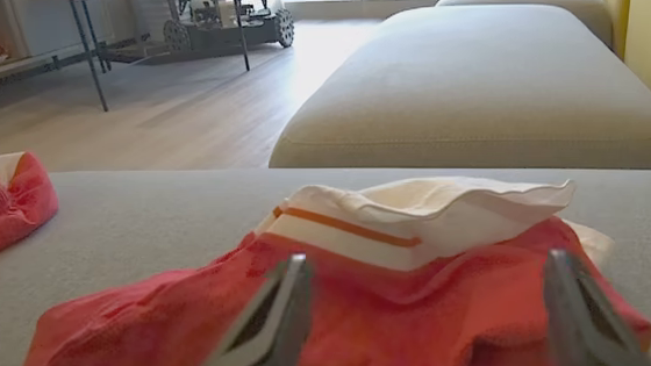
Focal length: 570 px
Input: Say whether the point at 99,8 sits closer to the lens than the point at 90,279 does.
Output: No
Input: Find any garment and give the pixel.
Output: 394,338
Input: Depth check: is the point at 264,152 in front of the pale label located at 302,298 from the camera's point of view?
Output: I can't tell, because I don't see any pale label.
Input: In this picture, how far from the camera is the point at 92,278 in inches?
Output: ~16.1 inches
